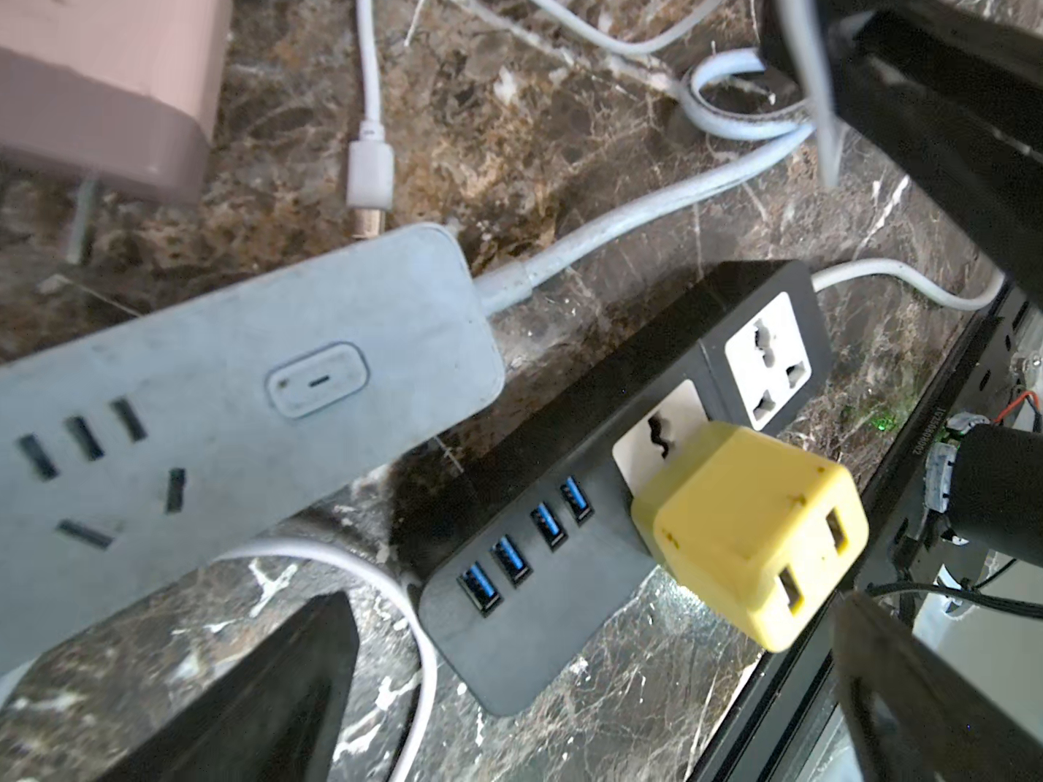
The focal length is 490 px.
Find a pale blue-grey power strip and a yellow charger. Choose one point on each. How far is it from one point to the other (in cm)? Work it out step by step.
Pale blue-grey power strip: at (90, 466), depth ≈ 8.4 cm
Yellow charger: at (748, 515), depth ≈ 11.8 cm
Gap across the image ≈ 12.6 cm
Depth gap = 11.8 - 8.4 = 3.4 cm
Straight-line distance = √(gap across the image² + depth gap²) = √(12.6² + 3.4²) = 13.1 cm
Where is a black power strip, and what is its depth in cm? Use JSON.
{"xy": [553, 567], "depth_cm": 13.0}
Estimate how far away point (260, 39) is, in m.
0.114
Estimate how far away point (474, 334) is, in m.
0.117
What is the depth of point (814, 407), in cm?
23.3
